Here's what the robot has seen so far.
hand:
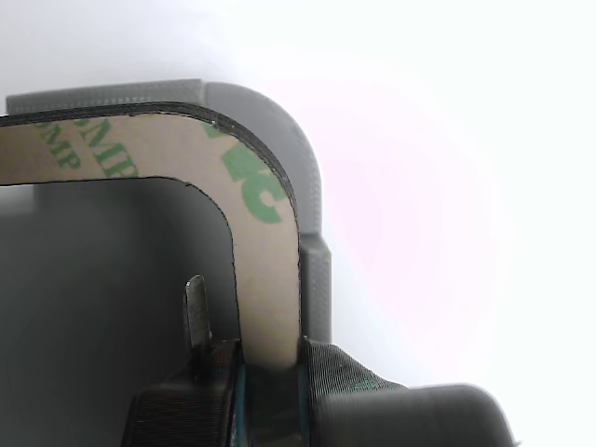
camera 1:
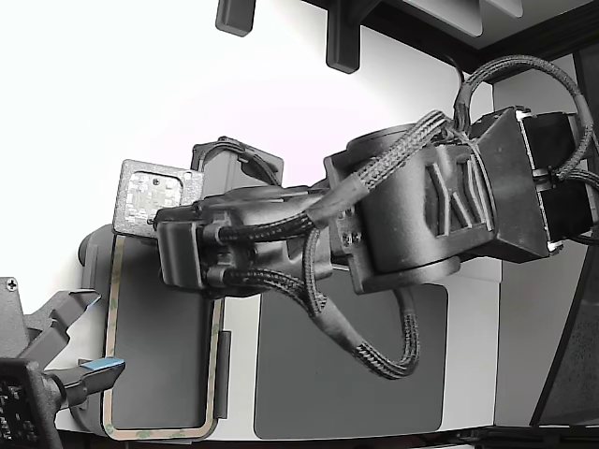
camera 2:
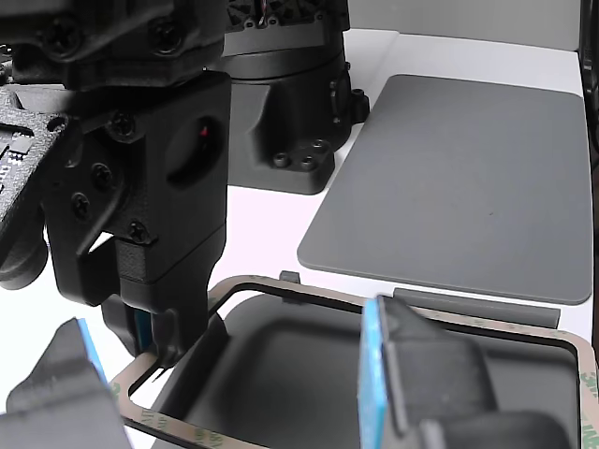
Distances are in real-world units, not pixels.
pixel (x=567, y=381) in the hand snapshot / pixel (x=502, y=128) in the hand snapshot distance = 120mm
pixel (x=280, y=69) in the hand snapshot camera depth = 223mm
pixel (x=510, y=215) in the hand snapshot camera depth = 244mm
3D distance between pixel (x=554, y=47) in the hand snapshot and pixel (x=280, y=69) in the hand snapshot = 111mm
